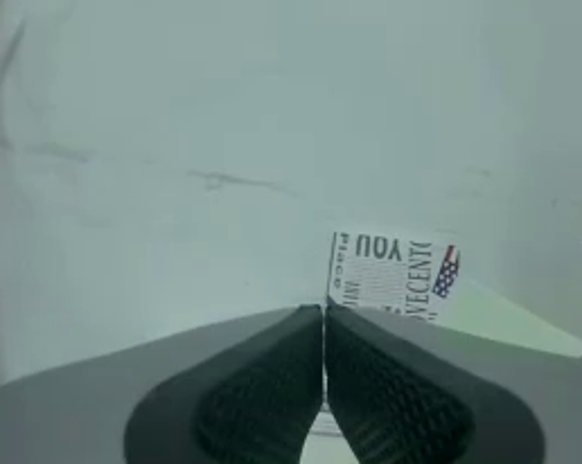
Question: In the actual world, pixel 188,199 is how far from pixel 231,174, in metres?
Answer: About 0.07 metres

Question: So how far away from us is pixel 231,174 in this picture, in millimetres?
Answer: About 471 millimetres

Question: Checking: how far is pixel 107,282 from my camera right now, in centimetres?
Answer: About 54 centimetres

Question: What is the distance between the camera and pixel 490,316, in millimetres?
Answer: About 490 millimetres

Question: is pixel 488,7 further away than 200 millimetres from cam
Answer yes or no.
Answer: Yes

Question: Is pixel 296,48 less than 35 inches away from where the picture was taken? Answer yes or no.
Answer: Yes

